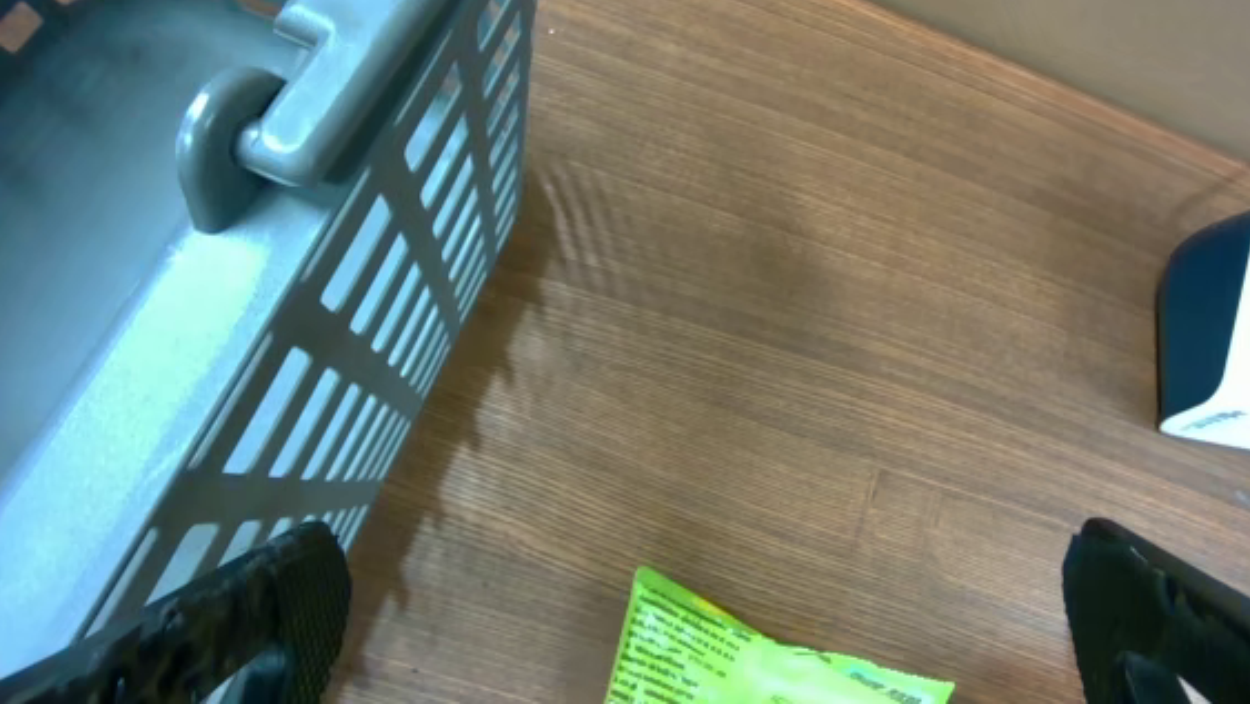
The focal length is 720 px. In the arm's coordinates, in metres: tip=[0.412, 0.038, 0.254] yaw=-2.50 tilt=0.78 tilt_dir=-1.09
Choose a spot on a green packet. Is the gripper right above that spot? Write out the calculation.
Green packet: at (691, 658)
Spot straight below the gripper: (617, 544)
Gap right in the picture ~ 0.033 m
Gap up in the picture ~ -0.047 m
Picture right, in the arm's axes = (cos(yaw), sin(yaw)) = (cos(-2.50), sin(-2.50)) = (-0.801, -0.598)
Picture up, in the arm's axes = (-sin(yaw), cos(yaw)) = (0.598, -0.801)
Move = gap right * picture right + gap up * picture up = 0.033 * (-0.801, -0.598) + (-0.047) * (0.598, -0.801) = (-0.055, 0.018) m
Target = tip + move = (0.412, 0.038) + (-0.055, 0.018) = (0.357, 0.056) m
Length of the move = sqrt((-0.055)**2 + 0.018**2) = 0.058 m
Lined up (within 0.02 m)? 0.058 >= 0.02, so no
